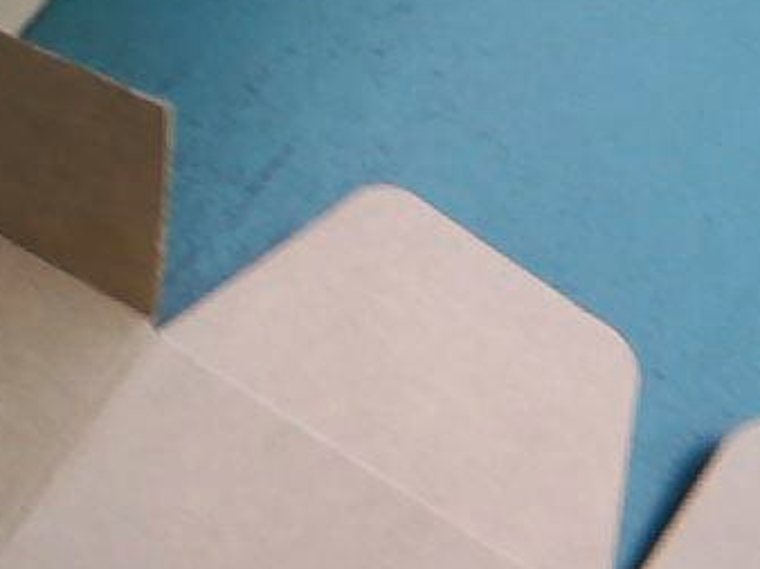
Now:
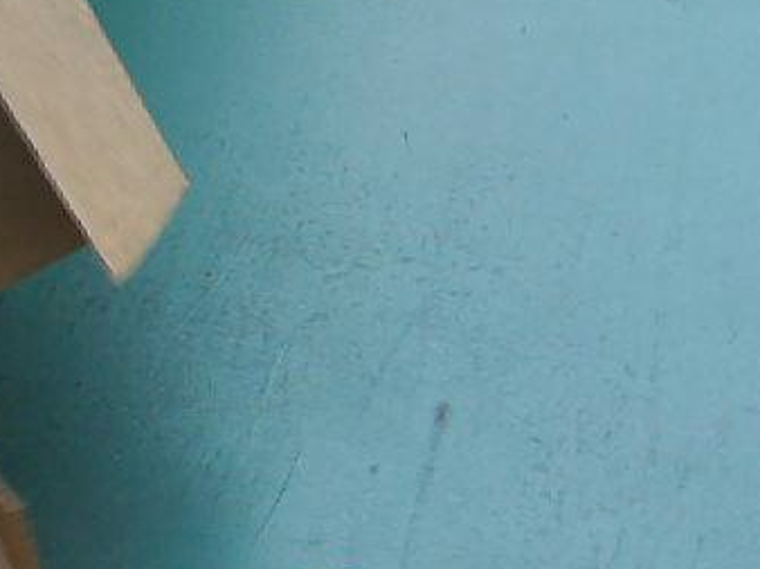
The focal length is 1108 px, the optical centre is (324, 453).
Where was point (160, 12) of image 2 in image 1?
out of view
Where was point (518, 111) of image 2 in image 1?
out of view
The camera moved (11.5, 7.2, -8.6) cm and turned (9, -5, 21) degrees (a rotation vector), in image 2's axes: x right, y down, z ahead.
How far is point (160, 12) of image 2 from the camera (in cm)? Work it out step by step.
In image 1: out of view, so can't triangulate
Depth ≈ 54.3 cm
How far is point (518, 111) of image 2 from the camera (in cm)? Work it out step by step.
In image 1: out of view, so can't triangulate
Depth ≈ 52.2 cm
